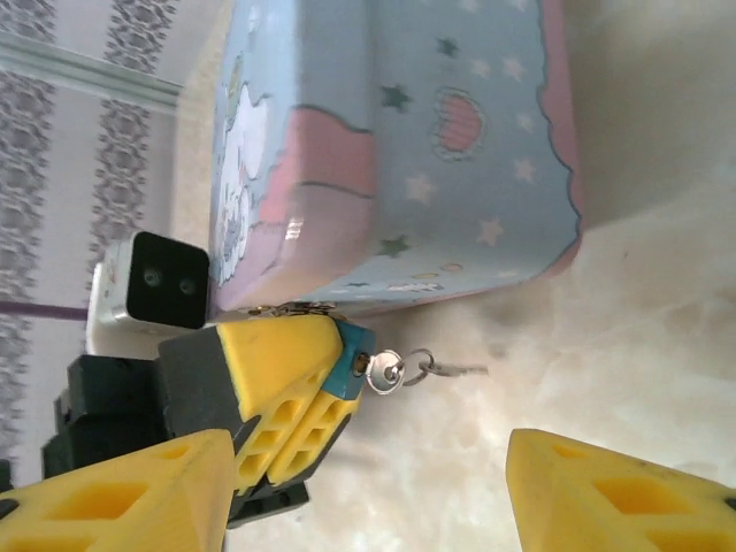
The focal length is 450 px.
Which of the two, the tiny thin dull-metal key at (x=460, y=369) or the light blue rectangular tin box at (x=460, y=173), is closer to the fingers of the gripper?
light blue rectangular tin box
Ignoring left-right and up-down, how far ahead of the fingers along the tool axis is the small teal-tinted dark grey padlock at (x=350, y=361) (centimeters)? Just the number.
5.4
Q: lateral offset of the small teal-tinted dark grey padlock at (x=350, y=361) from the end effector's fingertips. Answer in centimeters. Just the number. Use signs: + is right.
-0.6
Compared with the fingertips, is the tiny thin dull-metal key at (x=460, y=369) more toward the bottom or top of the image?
top
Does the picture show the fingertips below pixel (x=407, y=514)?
no
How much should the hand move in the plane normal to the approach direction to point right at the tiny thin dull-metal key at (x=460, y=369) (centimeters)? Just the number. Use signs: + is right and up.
(3.7, -4.0)
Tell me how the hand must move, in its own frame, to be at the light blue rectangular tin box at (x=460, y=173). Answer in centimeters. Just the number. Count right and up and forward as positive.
(1.9, 5.1, 2.8)
